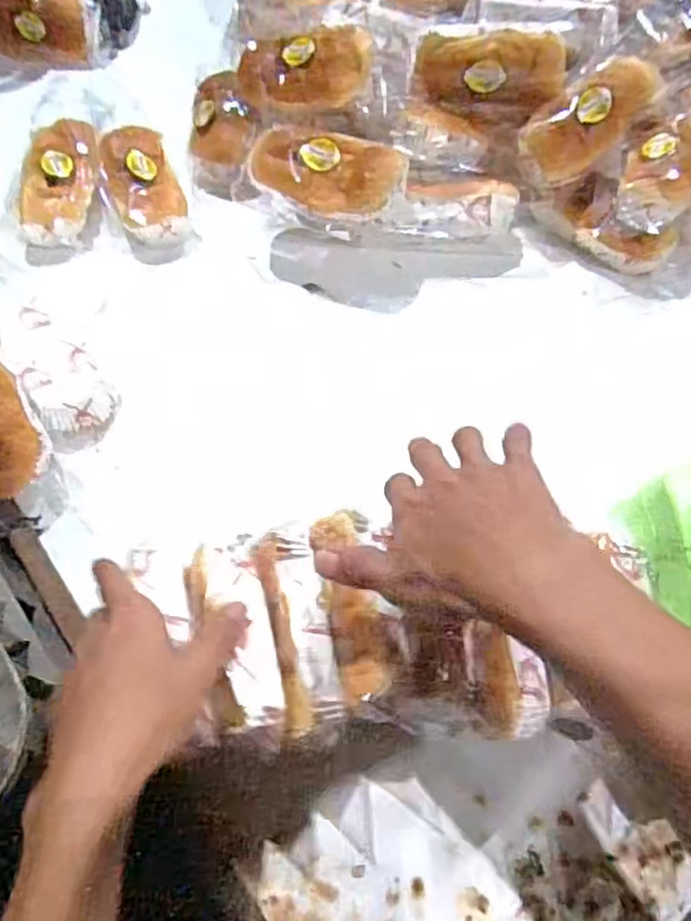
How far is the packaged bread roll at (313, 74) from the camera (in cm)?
63.6
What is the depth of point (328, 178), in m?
0.561
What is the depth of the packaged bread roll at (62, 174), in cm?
64.6
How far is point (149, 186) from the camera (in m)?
0.637
